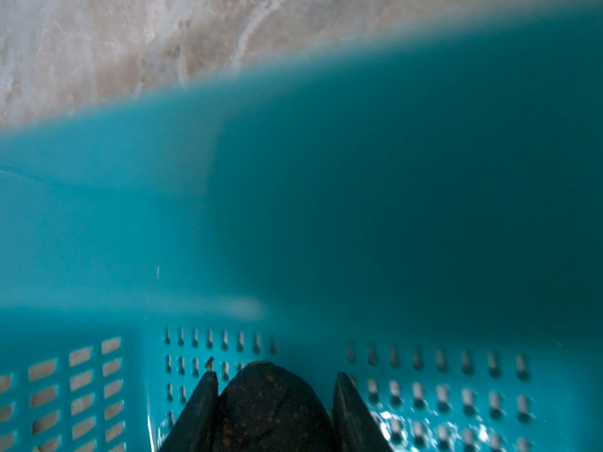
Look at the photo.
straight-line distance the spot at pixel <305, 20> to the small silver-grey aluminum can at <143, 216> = small silver-grey aluminum can not visible
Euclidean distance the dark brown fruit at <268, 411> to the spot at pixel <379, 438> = 0.030 m
